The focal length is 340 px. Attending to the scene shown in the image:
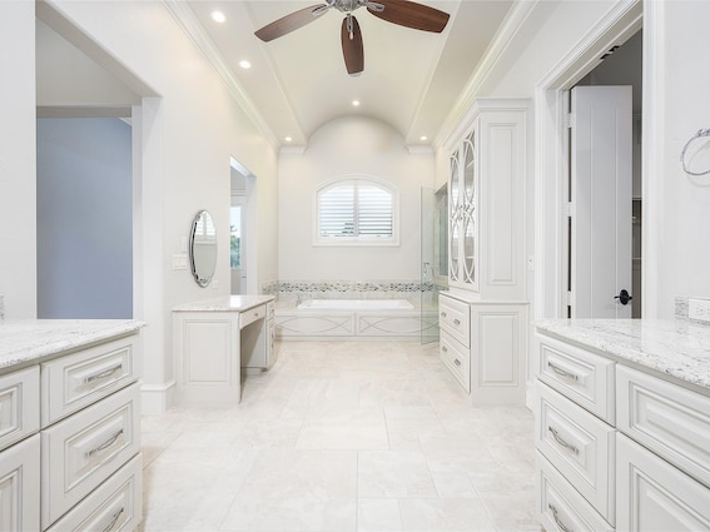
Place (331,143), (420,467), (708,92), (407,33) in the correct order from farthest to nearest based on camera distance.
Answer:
1. (331,143)
2. (407,33)
3. (420,467)
4. (708,92)

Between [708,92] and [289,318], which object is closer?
[708,92]

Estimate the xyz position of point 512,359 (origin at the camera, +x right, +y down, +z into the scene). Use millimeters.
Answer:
(1214, 721, 2637)

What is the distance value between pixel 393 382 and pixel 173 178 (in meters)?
2.51

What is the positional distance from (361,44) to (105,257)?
386 centimetres

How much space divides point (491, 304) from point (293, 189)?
4017mm

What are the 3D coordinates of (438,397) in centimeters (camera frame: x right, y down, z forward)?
(68, 107, 279)

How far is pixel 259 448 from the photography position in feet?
6.58

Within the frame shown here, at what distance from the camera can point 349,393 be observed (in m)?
2.86

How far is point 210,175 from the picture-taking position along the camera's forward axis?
323 centimetres

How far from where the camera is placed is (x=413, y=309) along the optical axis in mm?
4792

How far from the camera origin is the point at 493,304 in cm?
267

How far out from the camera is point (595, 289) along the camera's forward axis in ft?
7.34

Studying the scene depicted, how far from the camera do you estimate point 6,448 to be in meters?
0.80

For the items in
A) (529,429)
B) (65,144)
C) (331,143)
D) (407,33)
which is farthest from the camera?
(331,143)

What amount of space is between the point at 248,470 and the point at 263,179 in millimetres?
3908

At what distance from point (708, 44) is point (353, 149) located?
4716 mm

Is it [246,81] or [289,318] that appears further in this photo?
[289,318]

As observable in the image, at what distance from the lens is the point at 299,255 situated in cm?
572

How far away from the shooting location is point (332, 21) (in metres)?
3.07

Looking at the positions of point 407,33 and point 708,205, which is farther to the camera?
point 407,33

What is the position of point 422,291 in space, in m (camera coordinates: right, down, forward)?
(0.85, 0.31, 4.30)

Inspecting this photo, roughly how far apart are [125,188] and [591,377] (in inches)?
205
